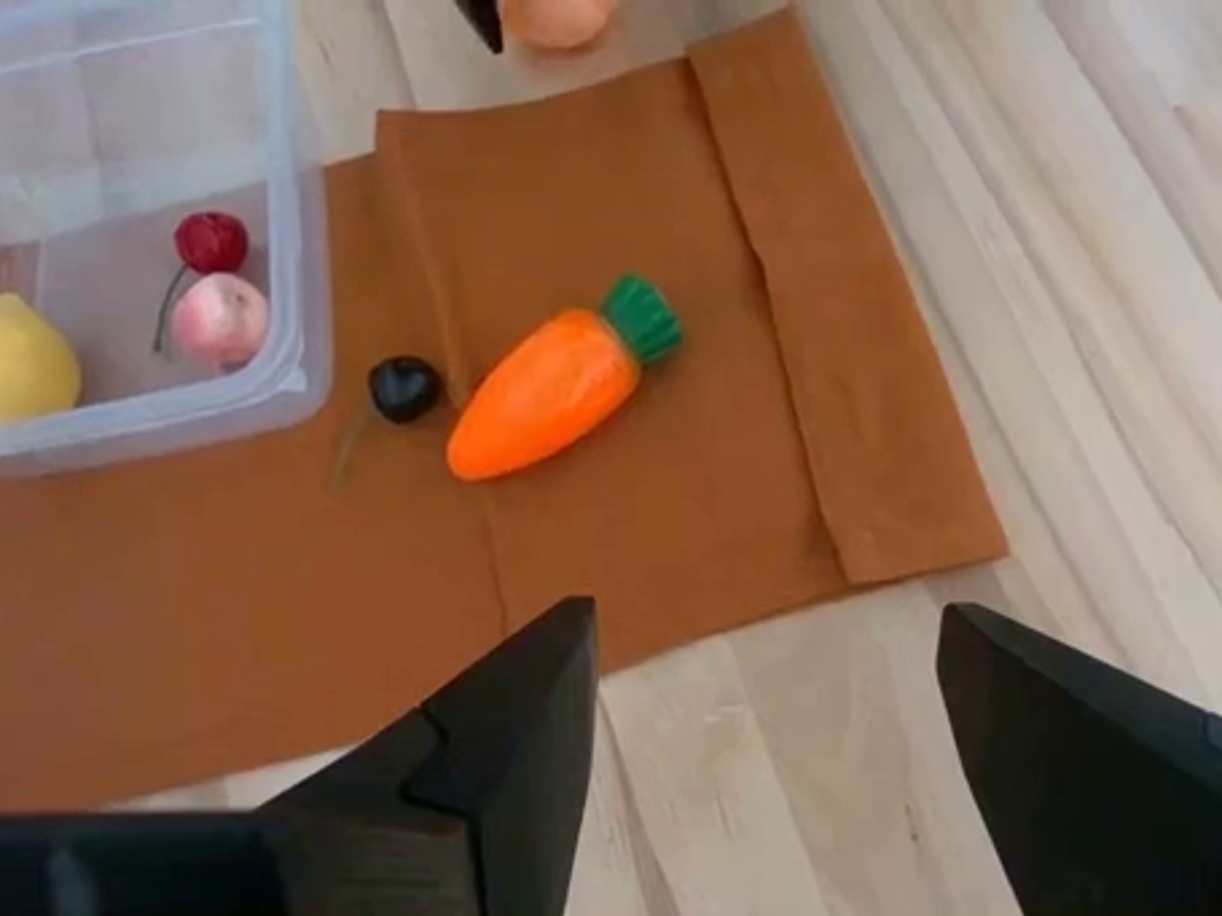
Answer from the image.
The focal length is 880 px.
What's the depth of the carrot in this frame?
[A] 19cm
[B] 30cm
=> B
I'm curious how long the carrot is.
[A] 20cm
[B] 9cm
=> B
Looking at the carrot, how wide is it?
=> 4cm
